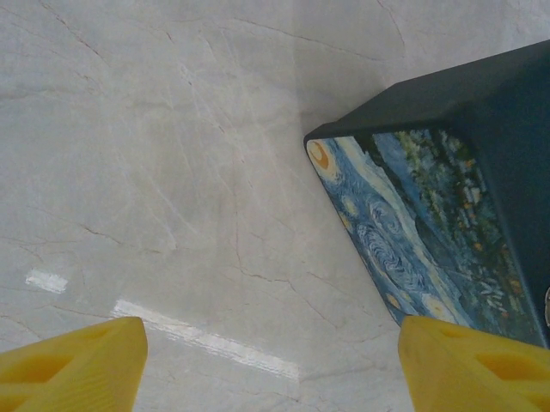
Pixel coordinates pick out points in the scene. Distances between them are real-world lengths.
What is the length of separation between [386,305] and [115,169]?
0.220 metres

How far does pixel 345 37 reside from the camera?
0.219 meters

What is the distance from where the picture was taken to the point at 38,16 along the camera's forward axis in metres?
0.176

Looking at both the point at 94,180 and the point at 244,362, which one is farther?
the point at 244,362

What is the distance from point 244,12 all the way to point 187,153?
0.299 feet

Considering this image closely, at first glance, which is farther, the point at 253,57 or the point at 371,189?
the point at 253,57

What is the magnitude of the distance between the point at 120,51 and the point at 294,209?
0.465 feet

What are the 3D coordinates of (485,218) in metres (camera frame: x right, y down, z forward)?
(0.079, 0.004, 0.123)

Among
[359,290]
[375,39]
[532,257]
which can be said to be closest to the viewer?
[532,257]

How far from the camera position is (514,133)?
0.117 meters

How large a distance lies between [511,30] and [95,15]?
28.5 centimetres

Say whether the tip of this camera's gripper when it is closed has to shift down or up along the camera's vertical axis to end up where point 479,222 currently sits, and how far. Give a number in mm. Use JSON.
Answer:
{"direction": "up", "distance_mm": 29}

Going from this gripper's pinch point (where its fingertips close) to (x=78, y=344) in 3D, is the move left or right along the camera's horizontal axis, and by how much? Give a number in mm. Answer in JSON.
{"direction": "left", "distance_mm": 43}

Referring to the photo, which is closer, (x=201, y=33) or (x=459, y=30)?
(x=201, y=33)

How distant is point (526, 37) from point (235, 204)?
0.254 m

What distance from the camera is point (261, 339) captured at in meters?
0.247

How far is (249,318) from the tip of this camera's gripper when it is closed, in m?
0.155

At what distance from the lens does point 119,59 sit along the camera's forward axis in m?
0.189

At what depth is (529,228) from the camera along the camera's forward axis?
0.123m

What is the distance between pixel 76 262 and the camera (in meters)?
0.204

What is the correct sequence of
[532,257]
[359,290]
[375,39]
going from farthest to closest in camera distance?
[359,290], [375,39], [532,257]

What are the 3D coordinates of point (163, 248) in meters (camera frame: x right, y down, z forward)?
(-0.068, 0.027, 0.216)

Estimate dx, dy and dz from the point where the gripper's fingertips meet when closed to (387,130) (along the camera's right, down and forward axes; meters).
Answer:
(0.049, -0.068, 0.051)

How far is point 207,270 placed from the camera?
0.742 feet

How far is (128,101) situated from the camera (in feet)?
0.637

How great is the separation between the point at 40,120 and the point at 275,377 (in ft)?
0.762

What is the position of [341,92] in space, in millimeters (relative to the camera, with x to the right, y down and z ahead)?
(48, -77, 226)
